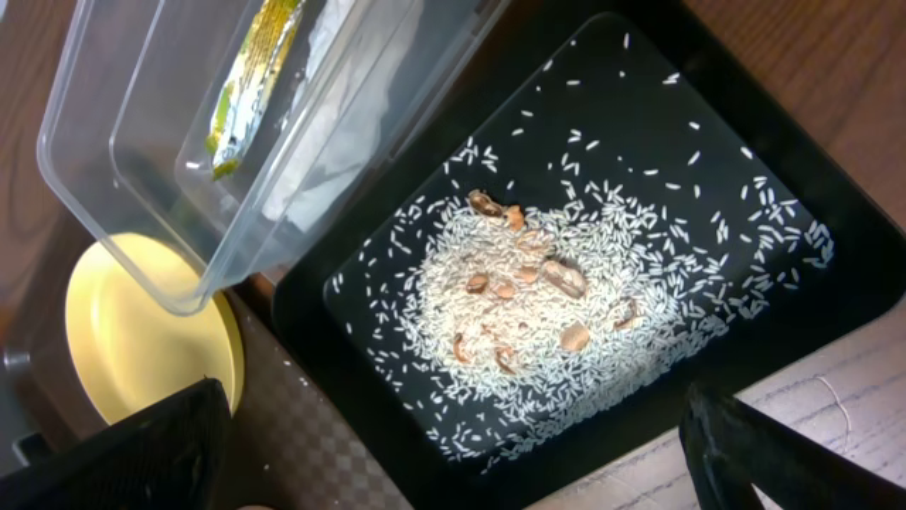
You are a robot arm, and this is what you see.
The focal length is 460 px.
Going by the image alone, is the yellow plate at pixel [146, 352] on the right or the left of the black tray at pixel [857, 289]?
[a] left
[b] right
a

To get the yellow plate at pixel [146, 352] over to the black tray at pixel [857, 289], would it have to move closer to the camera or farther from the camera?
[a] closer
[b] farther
a

